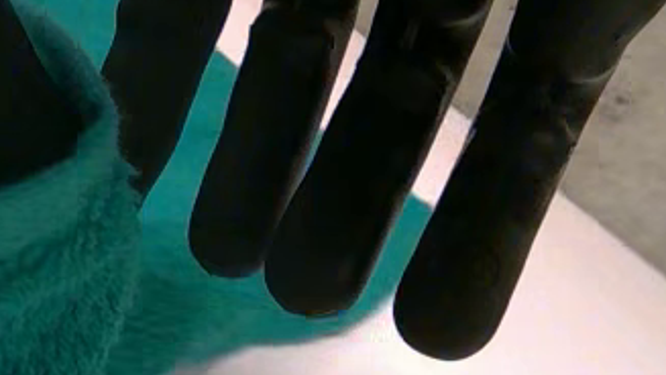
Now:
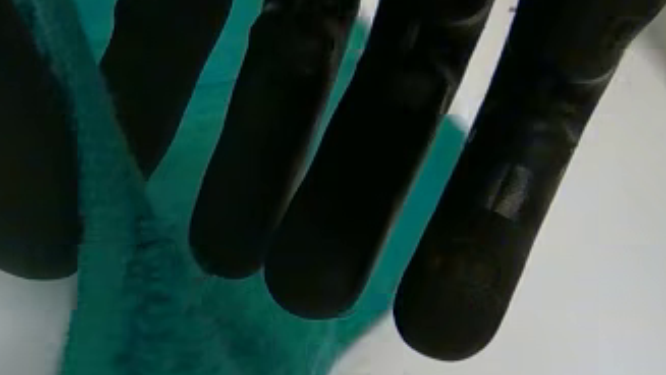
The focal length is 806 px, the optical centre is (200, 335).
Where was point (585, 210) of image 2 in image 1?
[545, 310]
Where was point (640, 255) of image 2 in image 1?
[611, 349]
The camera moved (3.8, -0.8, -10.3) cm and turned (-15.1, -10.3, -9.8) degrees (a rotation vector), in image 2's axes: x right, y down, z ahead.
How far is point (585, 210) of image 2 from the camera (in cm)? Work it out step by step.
In image 1: (545, 310)
Lens distortion: small
With the camera's turn undone = (545, 310) rotated by (15.1, 10.3, 9.8) degrees = (769, 160)
Parallax in x = 769 - 585 = 184 px
Pixels from centre = 769 - 200 = 569 px
Depth = (focal length · move right - pixels from centre · move ahead) / parallax = (806 · 3.8 - 569 · (-10.3)) / 184 = (3062.8 - (-5860.7)) / 184 = 8923.5 / 184 = 48.5 cm
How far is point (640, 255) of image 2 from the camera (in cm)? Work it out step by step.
In image 1: (611, 349)
Lens distortion: small
With the camera's turn undone = (611, 349) rotated by (15.1, 10.3, 9.8) degrees = (835, 216)
Parallax in x = 835 - 640 = 195 px
Pixels from centre = 835 - 200 = 635 px
Depth = (focal length · move right - pixels from centre · move ahead) / parallax = (806 · 3.8 - 635 · (-10.3)) / 195 = (3062.8 - (-6540.5)) / 195 = 9603.3 / 195 = 49.2 cm
